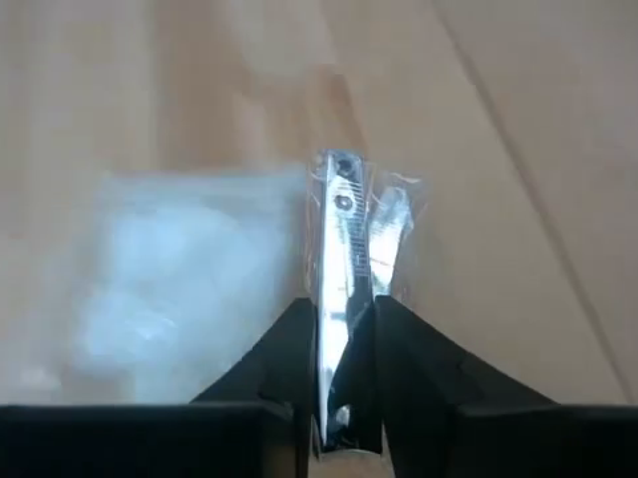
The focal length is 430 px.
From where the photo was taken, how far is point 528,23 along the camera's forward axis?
15.7 centimetres

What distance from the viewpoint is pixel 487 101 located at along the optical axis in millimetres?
149

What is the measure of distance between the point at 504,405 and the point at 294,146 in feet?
0.394

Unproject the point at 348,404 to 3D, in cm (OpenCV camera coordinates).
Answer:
(0.6, 3.5, 9.0)

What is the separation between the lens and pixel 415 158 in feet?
0.480

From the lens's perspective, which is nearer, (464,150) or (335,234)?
(335,234)

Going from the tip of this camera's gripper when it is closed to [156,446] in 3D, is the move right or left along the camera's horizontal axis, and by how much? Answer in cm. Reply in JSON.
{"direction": "left", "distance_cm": 2.0}

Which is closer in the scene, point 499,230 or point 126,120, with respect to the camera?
point 499,230

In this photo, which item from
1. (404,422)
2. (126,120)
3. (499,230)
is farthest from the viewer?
(126,120)

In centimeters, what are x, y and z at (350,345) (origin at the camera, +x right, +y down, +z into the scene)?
(0.7, 2.4, 9.6)

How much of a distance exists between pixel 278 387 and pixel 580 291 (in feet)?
0.323

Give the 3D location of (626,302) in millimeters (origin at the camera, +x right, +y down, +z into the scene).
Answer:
(83, 17, 117)

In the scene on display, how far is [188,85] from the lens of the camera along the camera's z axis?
7.14 inches

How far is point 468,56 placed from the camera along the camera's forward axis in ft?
0.516

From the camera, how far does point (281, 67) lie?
17.4 cm

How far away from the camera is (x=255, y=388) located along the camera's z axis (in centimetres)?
6.1

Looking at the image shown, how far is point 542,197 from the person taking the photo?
5.22 inches

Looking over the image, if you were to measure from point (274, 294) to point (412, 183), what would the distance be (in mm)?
58

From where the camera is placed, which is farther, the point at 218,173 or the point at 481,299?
the point at 218,173

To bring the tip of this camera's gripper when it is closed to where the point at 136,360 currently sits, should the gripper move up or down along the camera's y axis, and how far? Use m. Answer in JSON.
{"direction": "down", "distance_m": 0.020}

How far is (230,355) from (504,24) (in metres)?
0.152

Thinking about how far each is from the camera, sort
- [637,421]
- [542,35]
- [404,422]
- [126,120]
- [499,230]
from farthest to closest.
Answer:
[126,120] > [542,35] > [499,230] > [404,422] > [637,421]

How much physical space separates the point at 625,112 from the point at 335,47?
0.103m

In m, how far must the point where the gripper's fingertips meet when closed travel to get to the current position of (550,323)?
0.057

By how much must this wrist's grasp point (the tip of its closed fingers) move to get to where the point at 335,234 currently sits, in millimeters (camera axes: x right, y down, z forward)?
(-3, -21, 4)

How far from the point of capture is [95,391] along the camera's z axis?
0.138 metres

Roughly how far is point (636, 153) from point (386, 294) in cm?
9.0
